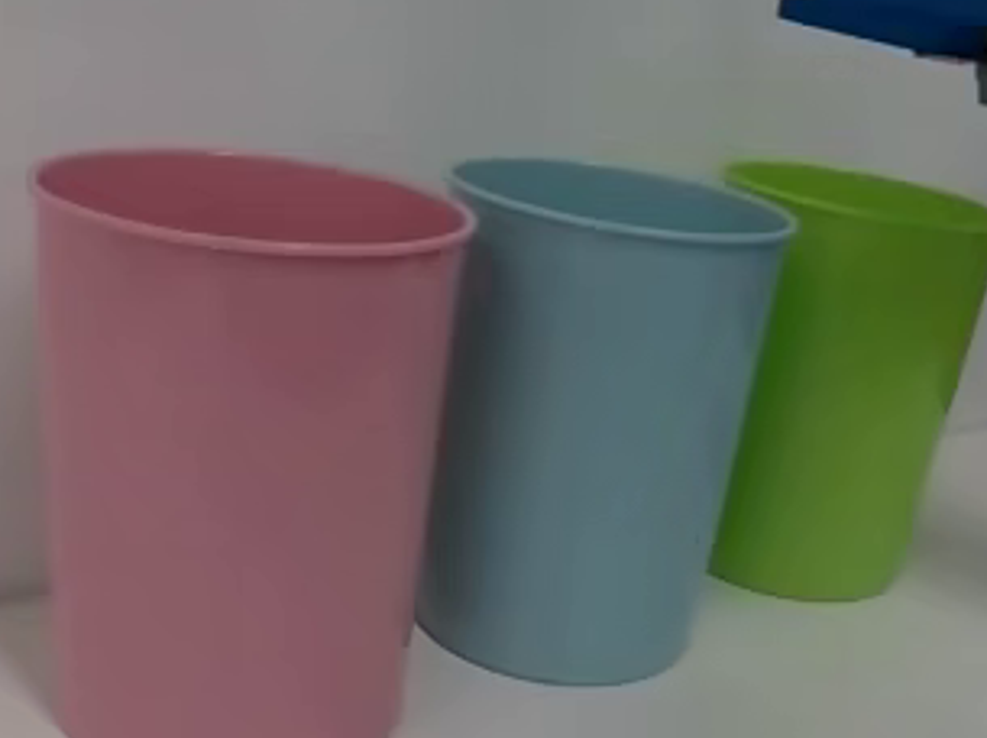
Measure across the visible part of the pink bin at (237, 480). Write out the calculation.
Actual size ≈ 13.4 cm
Opposite edges: (46, 457), (429, 494)
Apparent size = √((429 − 46)² + (494 − 457)²) = 385 px
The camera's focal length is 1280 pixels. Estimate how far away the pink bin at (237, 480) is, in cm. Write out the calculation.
Distance from the camera = focal length × actual size / apparent size = 1280 × 13.4 / 385 = 44.6 cm
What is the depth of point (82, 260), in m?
0.391
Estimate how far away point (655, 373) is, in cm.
50.8
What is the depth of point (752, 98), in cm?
69.9
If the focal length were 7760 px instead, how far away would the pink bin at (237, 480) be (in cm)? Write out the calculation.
Distance from the camera = focal length × actual size / apparent size = 7760 × 13.4 / 385 = 270.1 cm
